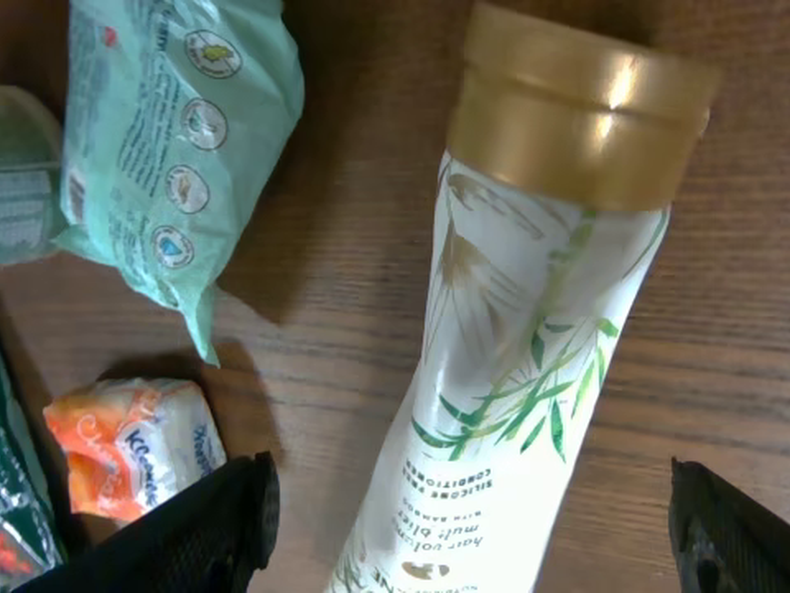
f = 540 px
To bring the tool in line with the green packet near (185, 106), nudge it left.
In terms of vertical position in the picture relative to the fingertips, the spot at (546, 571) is further down.
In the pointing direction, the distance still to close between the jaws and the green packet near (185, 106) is 2.8 inches.
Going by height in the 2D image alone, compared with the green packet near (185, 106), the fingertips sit lower.
